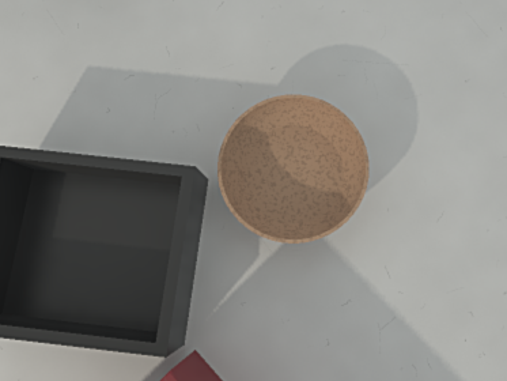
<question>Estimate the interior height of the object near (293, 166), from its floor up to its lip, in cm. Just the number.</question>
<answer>2.4</answer>
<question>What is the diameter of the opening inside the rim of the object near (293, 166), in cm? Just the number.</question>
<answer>9.0</answer>
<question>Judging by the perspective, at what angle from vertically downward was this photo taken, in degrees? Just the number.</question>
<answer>10</answer>
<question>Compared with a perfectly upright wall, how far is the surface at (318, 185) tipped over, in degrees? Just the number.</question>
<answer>90</answer>
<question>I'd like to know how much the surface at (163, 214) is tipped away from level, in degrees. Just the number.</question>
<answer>0</answer>
